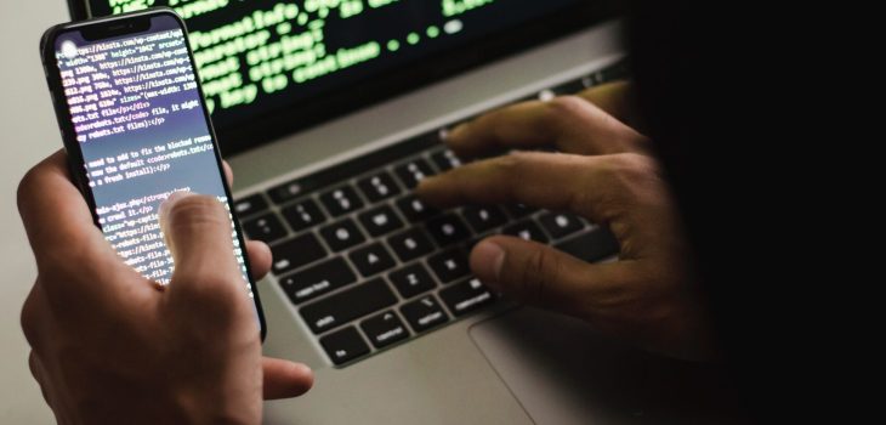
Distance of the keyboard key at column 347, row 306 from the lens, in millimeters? 681 millimeters
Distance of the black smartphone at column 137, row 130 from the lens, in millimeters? 626 millimeters
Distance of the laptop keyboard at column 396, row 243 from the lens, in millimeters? 708 millimeters
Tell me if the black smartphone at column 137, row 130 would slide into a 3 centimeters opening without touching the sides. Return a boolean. False
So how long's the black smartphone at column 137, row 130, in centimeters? 14.4 centimeters
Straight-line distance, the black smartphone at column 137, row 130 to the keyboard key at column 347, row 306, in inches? 4.8 inches
